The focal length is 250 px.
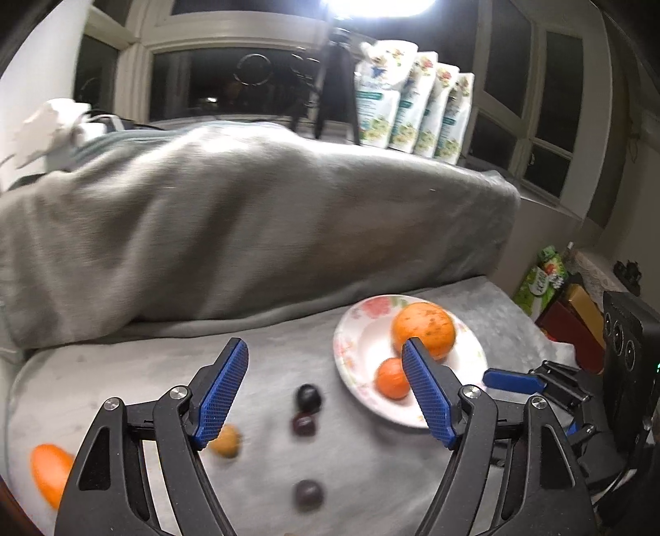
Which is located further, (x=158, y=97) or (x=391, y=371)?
(x=158, y=97)

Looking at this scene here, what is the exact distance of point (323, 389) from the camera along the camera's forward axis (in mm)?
231

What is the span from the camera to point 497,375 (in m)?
0.177

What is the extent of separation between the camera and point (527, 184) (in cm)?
138.8

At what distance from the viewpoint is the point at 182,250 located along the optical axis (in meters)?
0.201

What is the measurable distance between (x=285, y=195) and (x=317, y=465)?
23.8 centimetres

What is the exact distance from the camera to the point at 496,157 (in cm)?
131.6

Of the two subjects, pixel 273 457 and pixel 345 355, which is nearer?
pixel 273 457

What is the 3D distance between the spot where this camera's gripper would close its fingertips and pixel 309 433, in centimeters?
12.2

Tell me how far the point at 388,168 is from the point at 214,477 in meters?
0.336

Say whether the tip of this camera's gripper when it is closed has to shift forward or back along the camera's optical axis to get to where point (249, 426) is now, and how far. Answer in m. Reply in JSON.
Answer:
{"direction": "forward", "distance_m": 0.058}

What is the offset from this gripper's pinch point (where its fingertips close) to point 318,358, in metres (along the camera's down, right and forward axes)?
(0.055, -0.007, 0.131)

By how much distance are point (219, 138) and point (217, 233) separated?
8.9 cm

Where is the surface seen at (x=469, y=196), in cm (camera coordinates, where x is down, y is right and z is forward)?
(-11.2, 20.7, 31.2)

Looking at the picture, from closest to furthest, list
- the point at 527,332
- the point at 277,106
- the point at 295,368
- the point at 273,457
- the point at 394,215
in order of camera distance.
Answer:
the point at 273,457, the point at 295,368, the point at 394,215, the point at 527,332, the point at 277,106

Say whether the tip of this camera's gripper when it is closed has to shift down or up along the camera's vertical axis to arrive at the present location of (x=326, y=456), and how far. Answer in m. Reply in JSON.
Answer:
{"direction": "down", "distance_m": 0.121}

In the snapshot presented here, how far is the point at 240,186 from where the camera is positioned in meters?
0.201

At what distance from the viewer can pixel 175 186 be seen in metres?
0.173

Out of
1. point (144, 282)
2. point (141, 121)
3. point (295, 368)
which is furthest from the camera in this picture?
point (141, 121)

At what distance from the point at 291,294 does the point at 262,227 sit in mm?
93

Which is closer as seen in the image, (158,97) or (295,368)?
(295,368)

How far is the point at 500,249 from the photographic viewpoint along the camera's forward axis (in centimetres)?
42.6

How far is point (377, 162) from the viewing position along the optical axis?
0.242 m

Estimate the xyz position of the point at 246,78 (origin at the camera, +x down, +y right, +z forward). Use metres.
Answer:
(-0.725, -0.292, 0.699)

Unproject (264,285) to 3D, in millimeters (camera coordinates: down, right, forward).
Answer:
(12, -65, 267)

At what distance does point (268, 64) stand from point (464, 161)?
3.770 feet

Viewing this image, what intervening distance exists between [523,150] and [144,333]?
223.1 cm
